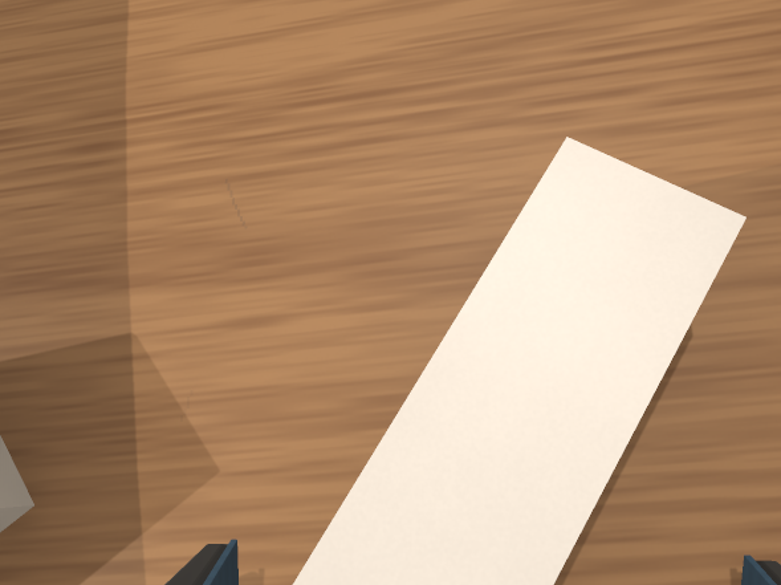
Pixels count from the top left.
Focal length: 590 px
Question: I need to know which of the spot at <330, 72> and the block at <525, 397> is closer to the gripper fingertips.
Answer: block at <525, 397>

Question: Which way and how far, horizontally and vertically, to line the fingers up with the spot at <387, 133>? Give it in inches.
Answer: 0.9 to the left, then 3.3 up

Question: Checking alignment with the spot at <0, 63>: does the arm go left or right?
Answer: left

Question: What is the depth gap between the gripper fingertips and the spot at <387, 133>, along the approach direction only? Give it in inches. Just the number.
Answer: 2.1

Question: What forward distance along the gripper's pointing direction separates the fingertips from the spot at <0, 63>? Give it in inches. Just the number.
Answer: 3.1

